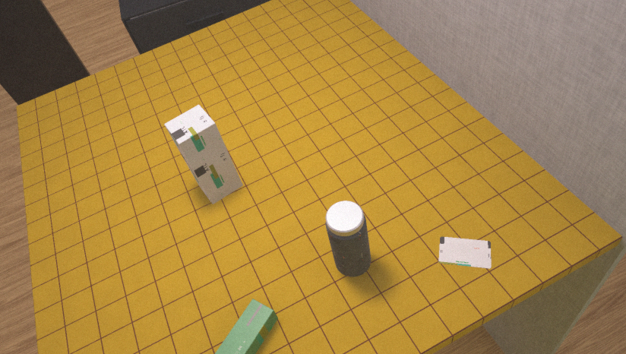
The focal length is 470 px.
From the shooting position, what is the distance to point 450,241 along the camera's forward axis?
84.5cm

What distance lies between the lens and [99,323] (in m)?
0.855

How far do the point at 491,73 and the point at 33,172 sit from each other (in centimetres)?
106.7

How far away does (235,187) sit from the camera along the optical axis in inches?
39.20

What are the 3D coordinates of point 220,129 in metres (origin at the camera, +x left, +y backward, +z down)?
(0.221, -1.127, -0.113)

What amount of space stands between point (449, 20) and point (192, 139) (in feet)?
1.883

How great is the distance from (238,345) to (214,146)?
1.190 ft

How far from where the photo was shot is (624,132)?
702 millimetres

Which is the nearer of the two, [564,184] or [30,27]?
[564,184]

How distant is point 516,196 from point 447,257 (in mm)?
187

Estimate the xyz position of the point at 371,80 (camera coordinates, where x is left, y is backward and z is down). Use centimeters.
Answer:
(-14.3, -115.1, -23.6)

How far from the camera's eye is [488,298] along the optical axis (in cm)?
77.1

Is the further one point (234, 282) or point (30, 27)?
point (30, 27)

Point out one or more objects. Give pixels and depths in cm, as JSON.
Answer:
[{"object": "box", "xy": [204, 153], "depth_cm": 88.9}, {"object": "card", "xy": [465, 252], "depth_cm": 82.7}, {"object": "jar", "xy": [349, 238], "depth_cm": 73.0}]

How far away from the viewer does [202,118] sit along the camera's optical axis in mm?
875

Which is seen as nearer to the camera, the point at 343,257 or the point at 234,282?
the point at 343,257

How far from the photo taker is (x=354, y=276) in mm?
833

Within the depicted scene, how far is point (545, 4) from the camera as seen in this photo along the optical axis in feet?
2.391
